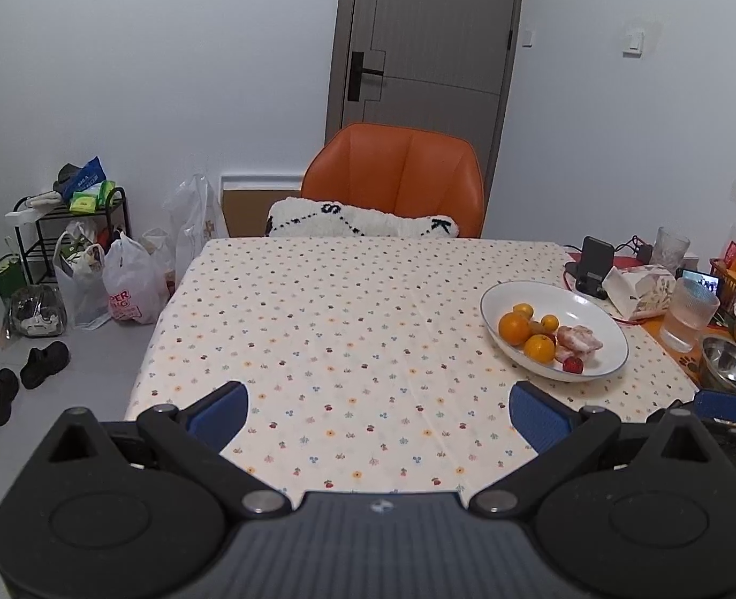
<question>How far does the camera sit from the spot at (415, 245) in metres? No need to be exact.</question>
<answer>0.7 m</answer>
<question>How far does the camera sit from the spot at (488, 43) in metres? No need to be exact.</question>
<answer>1.6 m</answer>
<question>How far does the camera sit from the spot at (135, 169) in metres? No need to be exact.</question>
<answer>1.6 m</answer>
